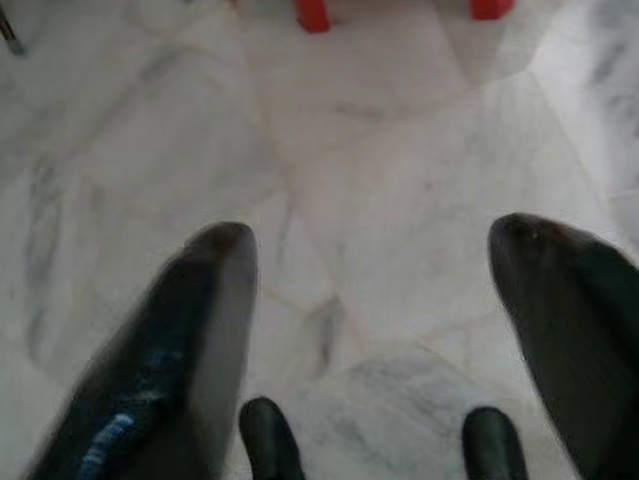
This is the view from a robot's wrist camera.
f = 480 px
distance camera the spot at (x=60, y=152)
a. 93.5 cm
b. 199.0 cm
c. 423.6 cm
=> a
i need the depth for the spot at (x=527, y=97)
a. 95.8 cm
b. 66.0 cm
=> b
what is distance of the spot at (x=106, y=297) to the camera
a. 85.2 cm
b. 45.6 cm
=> a
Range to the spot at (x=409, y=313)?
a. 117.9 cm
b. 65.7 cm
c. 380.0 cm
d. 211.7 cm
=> b
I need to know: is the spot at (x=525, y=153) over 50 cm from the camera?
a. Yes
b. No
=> a
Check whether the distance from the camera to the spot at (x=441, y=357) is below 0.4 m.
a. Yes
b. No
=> b
